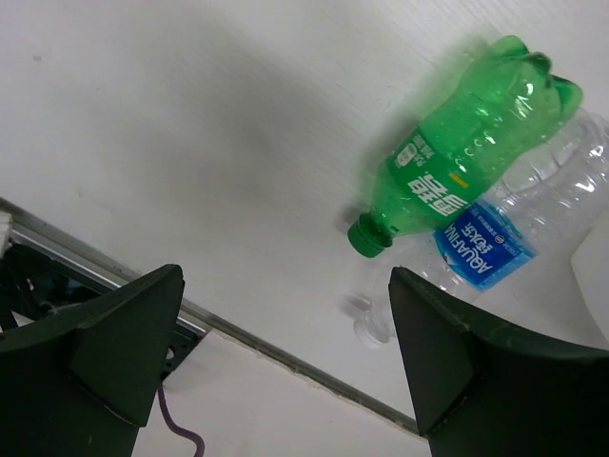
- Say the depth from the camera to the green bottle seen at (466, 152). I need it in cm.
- 21.1 cm
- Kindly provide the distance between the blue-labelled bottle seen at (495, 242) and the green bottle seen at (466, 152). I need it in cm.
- 6.6 cm
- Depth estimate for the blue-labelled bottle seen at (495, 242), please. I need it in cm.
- 23.8 cm
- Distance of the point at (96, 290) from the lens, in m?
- 0.360 m
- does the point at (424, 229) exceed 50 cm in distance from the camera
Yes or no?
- no
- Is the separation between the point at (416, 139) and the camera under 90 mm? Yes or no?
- no
